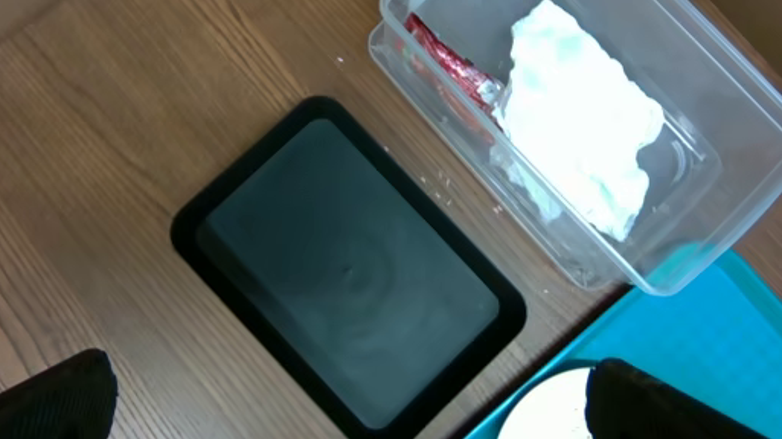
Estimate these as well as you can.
[request] How much more must the gripper move forward for its fingers to be level with the white napkin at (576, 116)?
[reply] 36 cm
[request] State the lateral offset of the white napkin with respect to the gripper tips.
[reply] Right 20 cm
